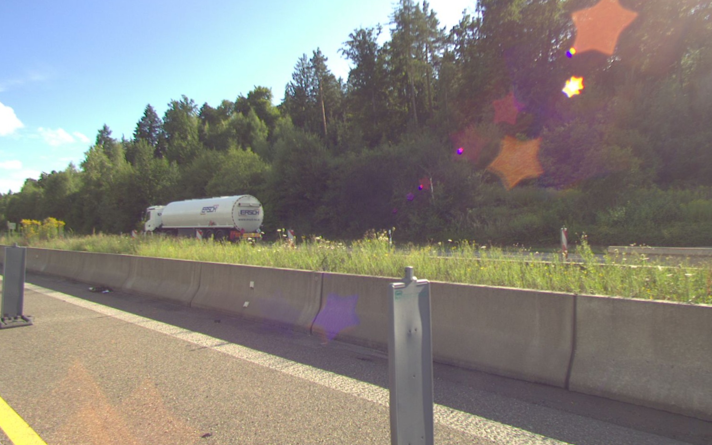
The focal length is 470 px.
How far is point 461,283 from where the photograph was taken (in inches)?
219

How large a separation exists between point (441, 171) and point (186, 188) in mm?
41079

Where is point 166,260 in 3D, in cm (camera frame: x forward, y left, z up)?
(1038, 407, -78)

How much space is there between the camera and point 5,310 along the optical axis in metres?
9.27

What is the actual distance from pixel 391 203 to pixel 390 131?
4095cm

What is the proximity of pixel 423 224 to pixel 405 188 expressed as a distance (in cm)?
349

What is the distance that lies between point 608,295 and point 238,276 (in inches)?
232

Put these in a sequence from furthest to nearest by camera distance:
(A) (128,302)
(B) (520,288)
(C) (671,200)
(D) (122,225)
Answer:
(D) (122,225), (C) (671,200), (A) (128,302), (B) (520,288)

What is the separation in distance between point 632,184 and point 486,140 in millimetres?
22280

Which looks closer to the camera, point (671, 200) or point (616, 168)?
point (616, 168)

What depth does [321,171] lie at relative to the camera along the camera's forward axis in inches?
1630

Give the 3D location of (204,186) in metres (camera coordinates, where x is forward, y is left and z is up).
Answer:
(51.33, 16.25, 3.73)

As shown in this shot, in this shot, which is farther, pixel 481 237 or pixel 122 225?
pixel 122 225

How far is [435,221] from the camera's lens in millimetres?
31166

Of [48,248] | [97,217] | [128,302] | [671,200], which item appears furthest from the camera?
[97,217]

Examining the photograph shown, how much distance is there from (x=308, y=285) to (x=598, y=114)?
156 feet

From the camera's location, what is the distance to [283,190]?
42.6m

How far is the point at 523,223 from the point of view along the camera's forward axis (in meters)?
26.7

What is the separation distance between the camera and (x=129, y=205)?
69.9 m

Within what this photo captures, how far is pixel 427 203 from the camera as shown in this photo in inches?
1313

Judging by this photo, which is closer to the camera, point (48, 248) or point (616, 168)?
point (48, 248)

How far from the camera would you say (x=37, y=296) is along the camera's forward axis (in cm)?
1105

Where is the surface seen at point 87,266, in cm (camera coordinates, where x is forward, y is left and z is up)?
(1374, 763, -122)
